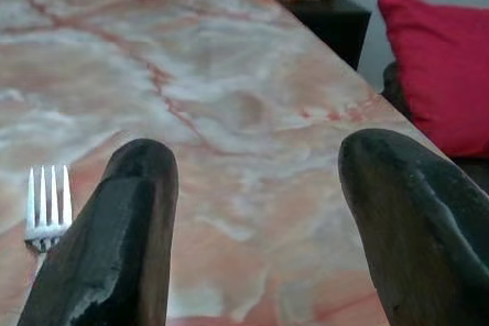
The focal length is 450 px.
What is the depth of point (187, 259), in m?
0.223
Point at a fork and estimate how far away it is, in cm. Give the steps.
Location: (47, 225)
Edge pixels: (26, 209), (72, 209)
Size in pixels = 72 - 26 = 46 px
Physical size: about 2.5 cm
Distance = focal length * physical size / size in pixels = 450 * 2.5 / 46 = 24.5 cm
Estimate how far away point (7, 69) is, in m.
0.417
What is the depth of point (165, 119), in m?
0.345
